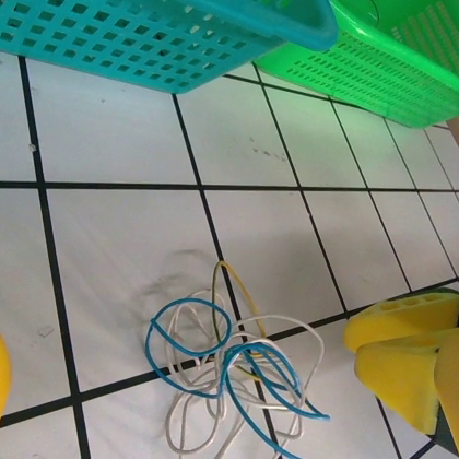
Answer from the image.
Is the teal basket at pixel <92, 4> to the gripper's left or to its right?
left
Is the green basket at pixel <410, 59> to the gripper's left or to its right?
right
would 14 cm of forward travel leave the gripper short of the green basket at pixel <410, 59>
yes
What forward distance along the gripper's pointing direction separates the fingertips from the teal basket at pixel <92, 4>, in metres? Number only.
0.140
